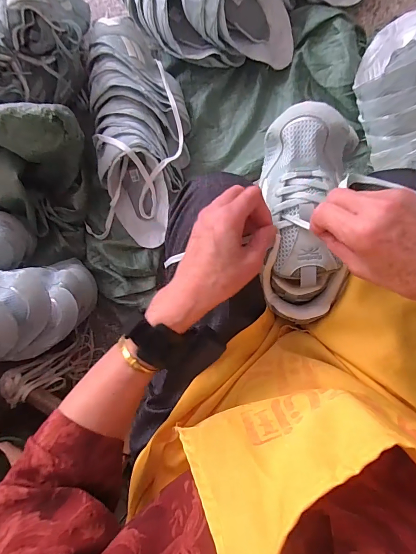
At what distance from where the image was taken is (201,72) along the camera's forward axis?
0.809m

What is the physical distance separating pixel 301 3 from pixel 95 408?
93.5 centimetres

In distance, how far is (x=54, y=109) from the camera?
0.612 metres

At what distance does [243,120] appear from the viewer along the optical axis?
0.798 metres

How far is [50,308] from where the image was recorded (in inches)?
23.56

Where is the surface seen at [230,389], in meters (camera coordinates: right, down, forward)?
(0.024, 0.120, 0.354)

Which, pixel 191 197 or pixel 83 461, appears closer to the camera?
pixel 83 461

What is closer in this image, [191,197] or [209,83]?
[191,197]

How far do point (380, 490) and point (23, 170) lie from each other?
2.630 ft

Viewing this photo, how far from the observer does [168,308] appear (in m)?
0.287

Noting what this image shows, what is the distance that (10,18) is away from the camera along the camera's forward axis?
60.0 centimetres

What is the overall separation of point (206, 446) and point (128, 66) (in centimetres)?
75.4

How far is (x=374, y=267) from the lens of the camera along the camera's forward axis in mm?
267

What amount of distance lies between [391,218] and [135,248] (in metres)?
0.658

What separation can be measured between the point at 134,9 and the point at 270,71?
335 millimetres

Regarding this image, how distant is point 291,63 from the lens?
74.8 centimetres

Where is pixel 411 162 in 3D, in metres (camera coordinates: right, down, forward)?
(0.373, -0.210, 0.608)

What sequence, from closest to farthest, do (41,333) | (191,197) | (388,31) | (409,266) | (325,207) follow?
(409,266) → (325,207) → (191,197) → (41,333) → (388,31)

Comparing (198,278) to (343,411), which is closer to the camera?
(343,411)

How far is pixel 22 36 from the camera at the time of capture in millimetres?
634

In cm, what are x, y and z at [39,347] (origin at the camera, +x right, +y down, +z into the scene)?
(-31.0, 13.0, 60.9)

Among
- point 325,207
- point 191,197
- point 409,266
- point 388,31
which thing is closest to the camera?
point 409,266

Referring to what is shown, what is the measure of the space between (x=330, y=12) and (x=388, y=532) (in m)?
0.891
